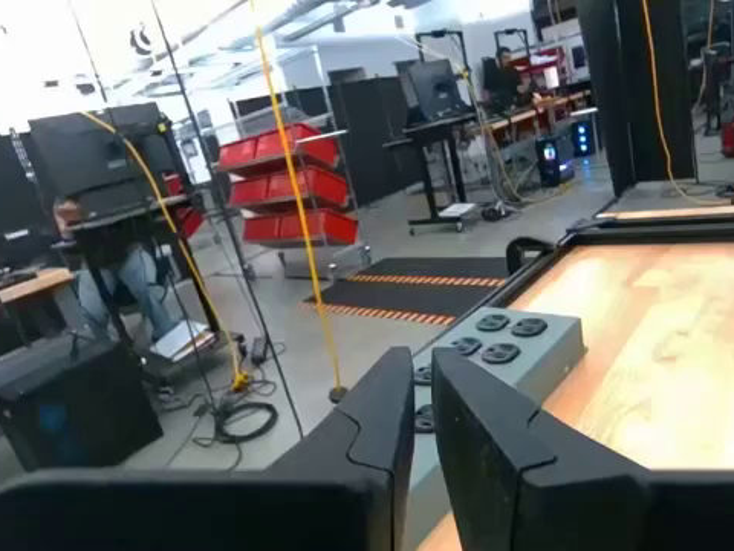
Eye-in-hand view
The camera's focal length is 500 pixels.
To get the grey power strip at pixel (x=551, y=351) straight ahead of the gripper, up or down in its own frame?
down
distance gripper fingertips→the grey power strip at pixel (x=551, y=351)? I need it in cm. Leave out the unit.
33.8
